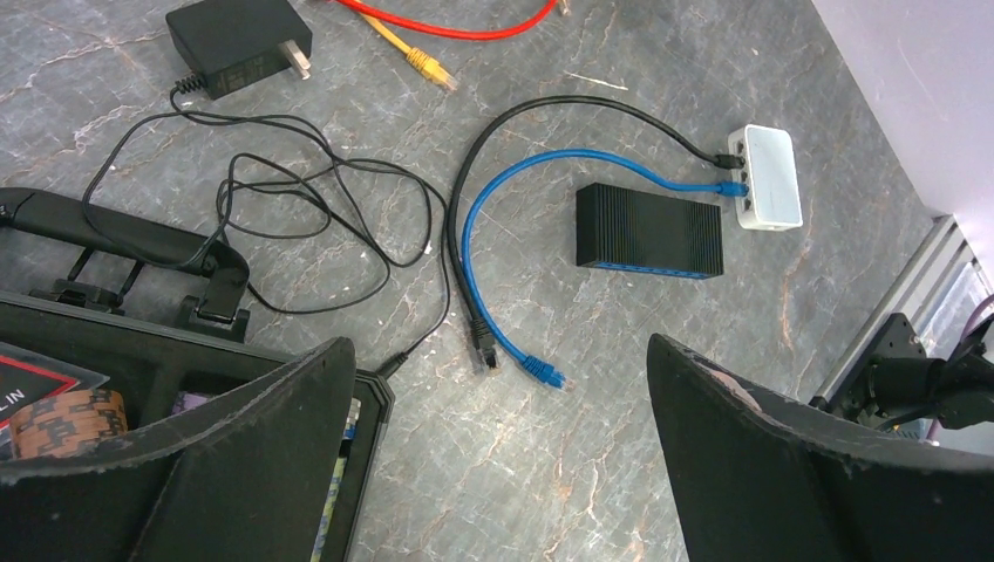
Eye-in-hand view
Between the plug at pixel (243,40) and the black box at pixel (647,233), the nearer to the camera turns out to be the plug.
